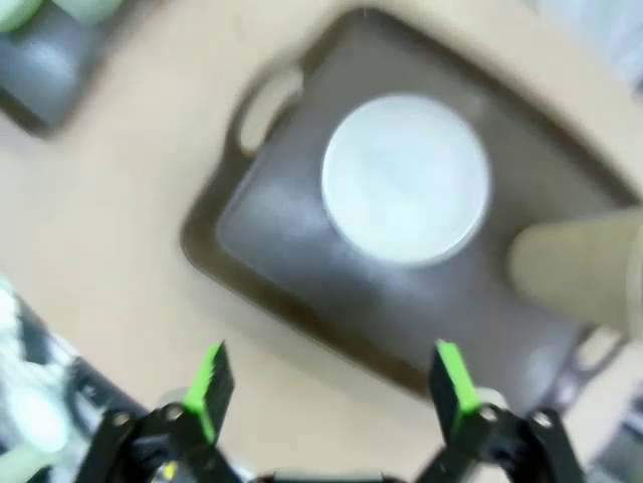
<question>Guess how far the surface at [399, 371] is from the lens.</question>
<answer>About 286 millimetres.</answer>
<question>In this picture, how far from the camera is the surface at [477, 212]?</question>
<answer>The surface at [477, 212] sits about 234 millimetres away.</answer>
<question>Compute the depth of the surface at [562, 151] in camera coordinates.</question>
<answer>Close to 289 millimetres.</answer>
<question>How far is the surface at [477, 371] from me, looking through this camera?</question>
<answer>It's about 295 millimetres away.</answer>
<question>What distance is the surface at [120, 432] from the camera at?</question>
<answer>About 77 millimetres.</answer>
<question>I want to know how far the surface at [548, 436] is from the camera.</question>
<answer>75 millimetres or so.</answer>
